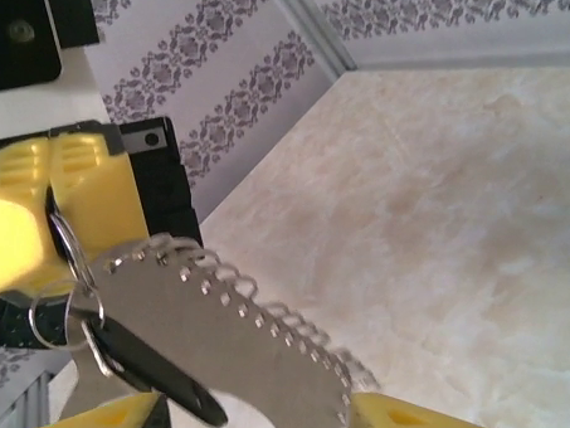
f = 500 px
Find the depth of the spot at pixel (146, 343). (Unit: metres) -> 0.136
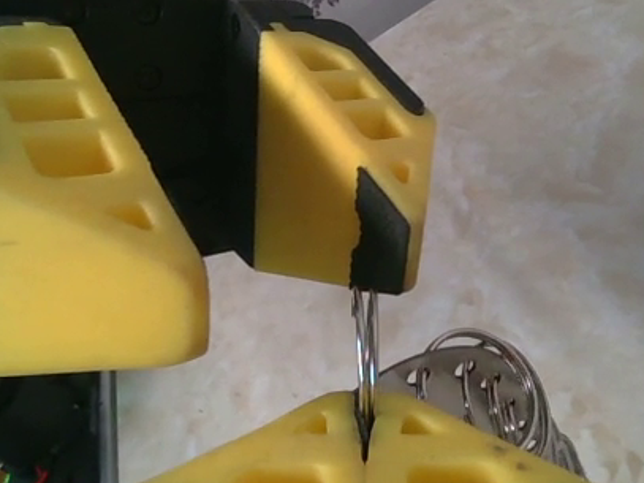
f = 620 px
Find the depth of the spot at pixel (410, 436). (Unit: metres) -> 0.078
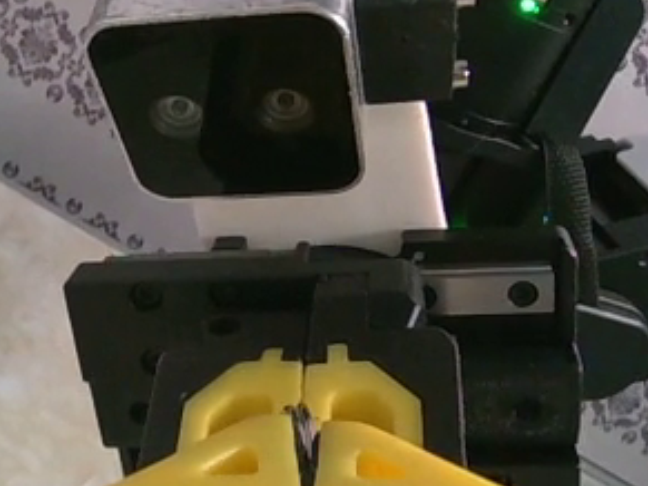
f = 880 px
Find the depth of the spot at pixel (281, 435). (Unit: metres) -> 0.088
